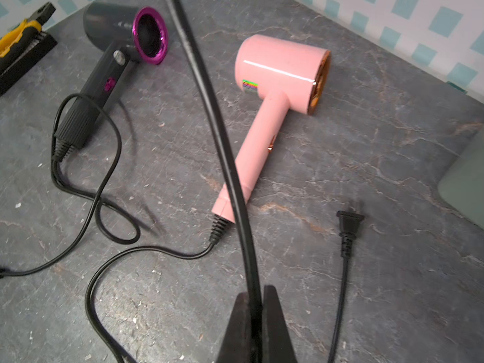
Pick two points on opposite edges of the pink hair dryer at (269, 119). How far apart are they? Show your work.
Actual size ~ 17.2 cm
Opposite edges: (255, 184), (287, 41)
Size in pixels = sqrt((287 - 255)**2 + (184 - 41)**2) = 147 px
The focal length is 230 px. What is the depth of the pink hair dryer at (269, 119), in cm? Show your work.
Depth = focal length * actual size / size in pixels = 230 * 17.2 / 147 = 26.9 cm
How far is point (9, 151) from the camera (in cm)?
35.5
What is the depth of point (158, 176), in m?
0.310
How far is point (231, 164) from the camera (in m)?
0.078
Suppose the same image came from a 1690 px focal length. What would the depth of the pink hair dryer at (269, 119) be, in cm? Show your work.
Depth = focal length * actual size / size in pixels = 1690 * 17.2 / 147 = 197.7 cm
